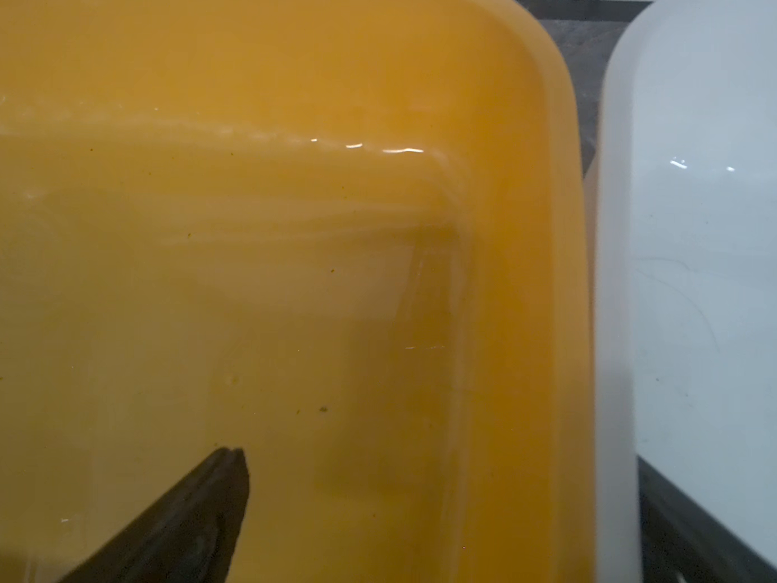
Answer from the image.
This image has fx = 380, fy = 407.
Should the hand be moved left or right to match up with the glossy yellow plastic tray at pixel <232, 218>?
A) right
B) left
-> B) left
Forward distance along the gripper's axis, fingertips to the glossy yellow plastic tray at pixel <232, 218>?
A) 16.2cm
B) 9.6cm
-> B) 9.6cm
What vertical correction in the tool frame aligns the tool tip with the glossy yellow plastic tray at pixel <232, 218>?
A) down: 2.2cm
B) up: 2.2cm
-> B) up: 2.2cm
